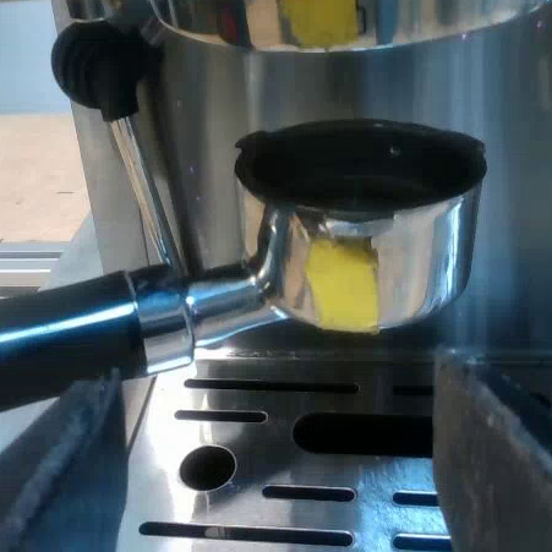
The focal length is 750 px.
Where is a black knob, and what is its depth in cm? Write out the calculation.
Location: (97, 63)
Endpoints: (52, 54), (140, 79)
Apparent size = √((140 - 52)² + (79 - 54)²) = 91 px
Physical size ≈ 2.7 cm
Depth = focal length × physical size / apparent size = 750 × 2.7 / 91 = 22.3 cm
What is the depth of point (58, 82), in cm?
23.7
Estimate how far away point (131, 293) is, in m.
0.18
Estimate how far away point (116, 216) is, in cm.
27.9
